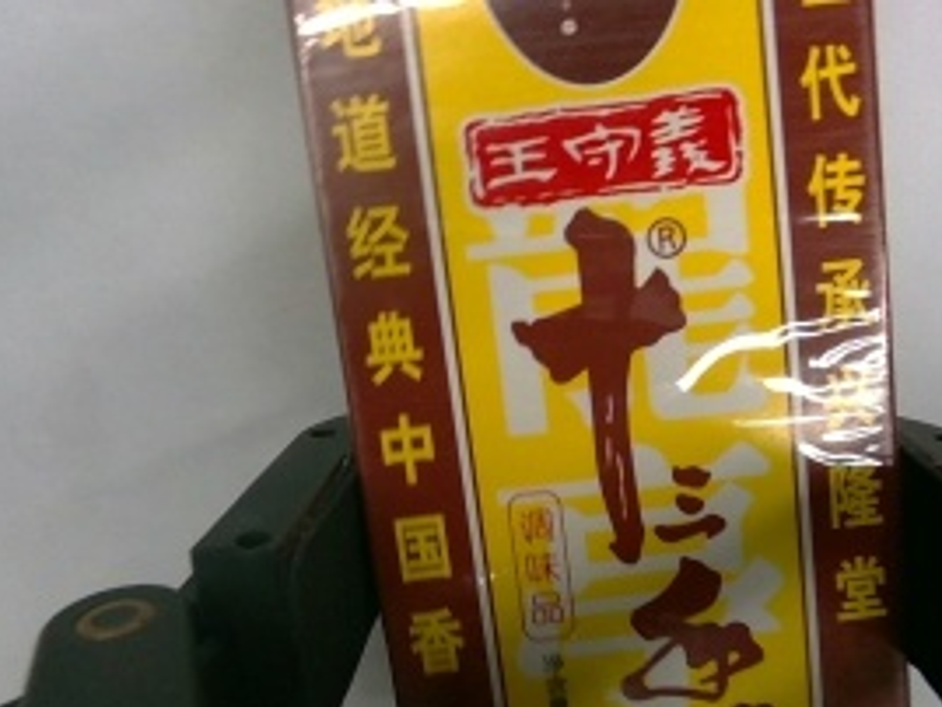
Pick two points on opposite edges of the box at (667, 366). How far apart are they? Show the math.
Real span ≈ 5.2 cm
Edge pixels: (352, 401), (888, 343)
Apparent span = √((888 - 352)² + (401 - 343)²) = 539 px
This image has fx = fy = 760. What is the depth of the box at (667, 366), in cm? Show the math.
Depth = focal length × real span / apparent span = 760 × 5.2 / 539 = 7.3 cm
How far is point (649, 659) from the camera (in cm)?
7.8
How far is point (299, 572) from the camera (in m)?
0.064
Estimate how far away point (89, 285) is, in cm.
10.3
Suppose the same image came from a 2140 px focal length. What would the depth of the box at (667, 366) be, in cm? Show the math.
Depth = focal length × real span / apparent span = 2140 × 5.2 / 539 = 20.6 cm
